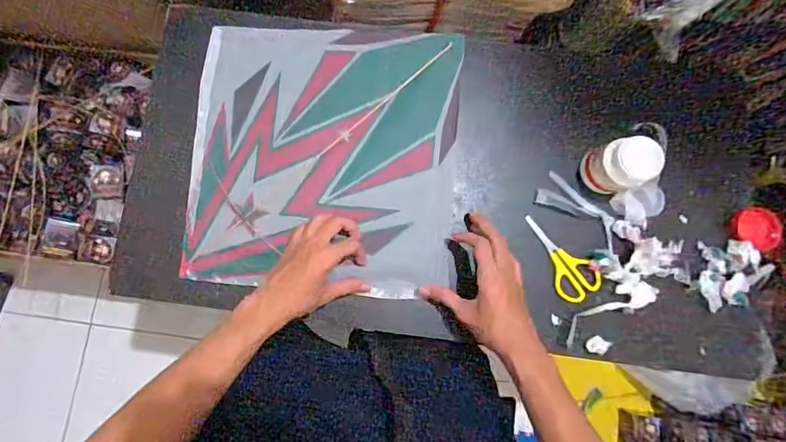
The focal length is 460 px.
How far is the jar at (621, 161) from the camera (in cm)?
55.0
